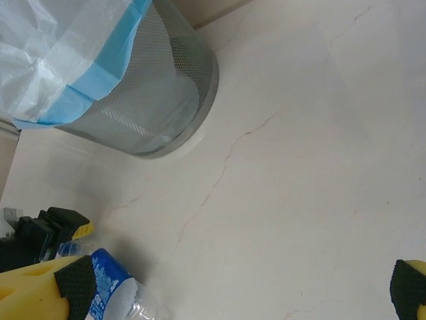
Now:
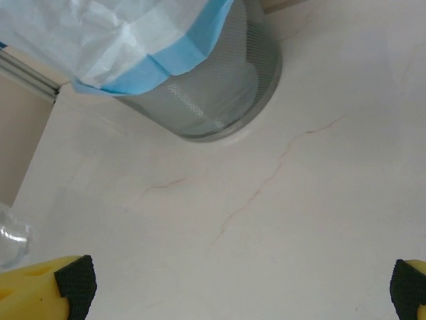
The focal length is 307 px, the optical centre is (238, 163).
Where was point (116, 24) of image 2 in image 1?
[30, 61]
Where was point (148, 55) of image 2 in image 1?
[67, 85]
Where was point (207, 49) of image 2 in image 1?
[120, 72]
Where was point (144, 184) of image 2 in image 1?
[108, 206]
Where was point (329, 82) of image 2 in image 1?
[262, 84]
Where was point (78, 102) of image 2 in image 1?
[42, 136]
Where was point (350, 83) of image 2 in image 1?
[279, 82]
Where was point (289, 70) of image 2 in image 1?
[226, 77]
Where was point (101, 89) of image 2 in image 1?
[37, 122]
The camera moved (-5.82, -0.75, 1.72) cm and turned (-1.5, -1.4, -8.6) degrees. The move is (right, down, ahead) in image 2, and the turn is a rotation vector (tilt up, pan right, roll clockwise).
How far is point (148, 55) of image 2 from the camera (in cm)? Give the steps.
In image 1: (67, 85)
Lens distortion: small
With the camera's turn undone = (67, 85) rotated by (1.5, 1.4, 8.6) degrees = (89, 53)
Parallax in x = 89 - 148 = -59 px
Pixels from centre = 89 - 238 = -149 px
Depth = (focal length * move right - pixels from centre * move ahead) / parallax = (307 * (-5.82) - (-149) * 1.72) / (-59) = (-1786.74 - (-256.28)) / (-59) = -1530.46 / (-59) = 25.9 cm
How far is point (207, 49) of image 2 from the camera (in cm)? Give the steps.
In image 1: (120, 72)
Lens distortion: small
With the camera's turn undone = (120, 72) rotated by (1.5, 1.4, 8.6) degrees = (143, 48)
Parallax in x = 143 - 207 = -64 px
Pixels from centre = 143 - 238 = -95 px
Depth = (focal length * move right - pixels from centre * move ahead) / parallax = (307 * (-5.82) - (-95) * 1.72) / (-64) = (-1786.74 - (-163.4)) / (-64) = -1623.34 / (-64) = 25.4 cm
